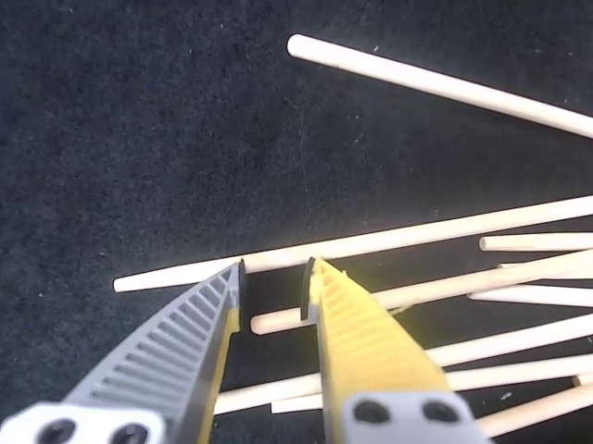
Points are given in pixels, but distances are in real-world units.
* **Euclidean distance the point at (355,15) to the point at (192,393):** 11.6 centimeters
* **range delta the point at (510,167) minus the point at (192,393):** 5.7 centimeters
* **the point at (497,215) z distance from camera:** 13.3 centimeters
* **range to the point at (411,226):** 13.4 centimeters
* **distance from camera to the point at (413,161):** 13.3 centimeters
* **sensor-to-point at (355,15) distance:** 13.1 centimeters
